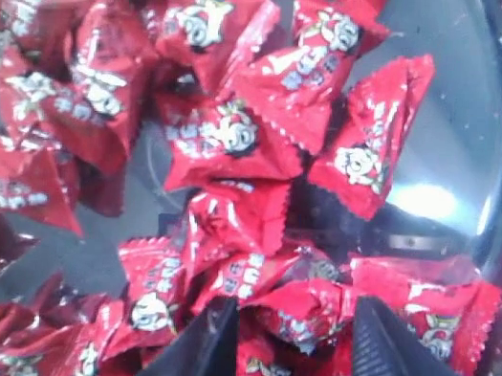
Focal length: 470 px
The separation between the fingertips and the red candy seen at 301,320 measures 1 centimetre.
